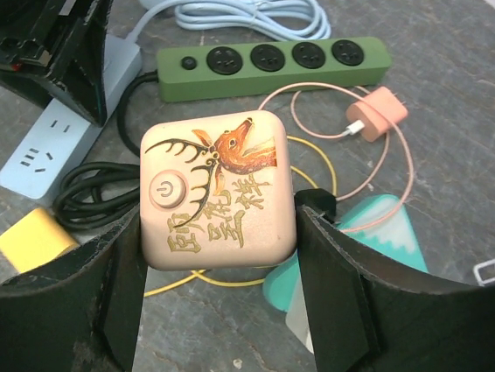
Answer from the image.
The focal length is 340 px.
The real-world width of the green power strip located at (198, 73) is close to 5 cm.
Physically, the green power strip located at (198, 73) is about 25 cm in length.
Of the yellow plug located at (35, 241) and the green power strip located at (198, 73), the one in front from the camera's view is the yellow plug.
